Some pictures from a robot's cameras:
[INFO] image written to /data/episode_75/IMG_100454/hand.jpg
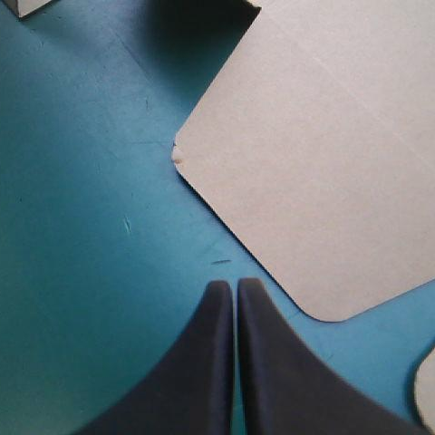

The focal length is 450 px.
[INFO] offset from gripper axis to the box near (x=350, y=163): right: 2.5 in, then up: 0.2 in
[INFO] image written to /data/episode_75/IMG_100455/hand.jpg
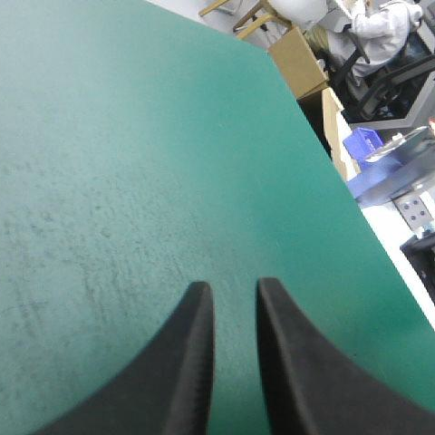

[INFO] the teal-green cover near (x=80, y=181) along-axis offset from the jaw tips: 10.8 in
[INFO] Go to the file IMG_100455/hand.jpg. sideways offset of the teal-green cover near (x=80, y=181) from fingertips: left: 5.1 in
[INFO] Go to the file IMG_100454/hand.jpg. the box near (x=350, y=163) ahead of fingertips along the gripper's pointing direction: 4.9 in
